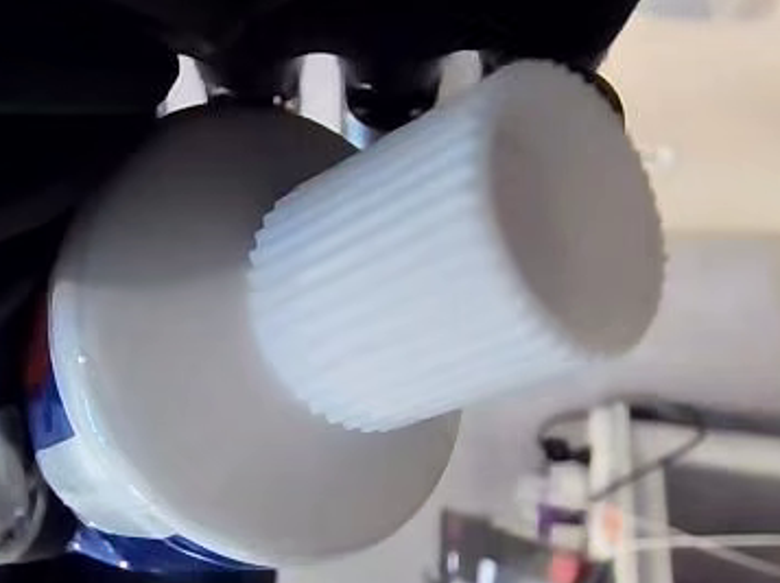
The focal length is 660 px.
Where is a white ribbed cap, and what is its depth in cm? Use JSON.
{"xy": [466, 271], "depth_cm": 6.4}
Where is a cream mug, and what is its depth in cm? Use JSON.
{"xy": [759, 121], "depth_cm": 22.8}
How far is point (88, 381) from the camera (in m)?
0.078
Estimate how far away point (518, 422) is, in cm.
110.9
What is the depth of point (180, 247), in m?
0.074
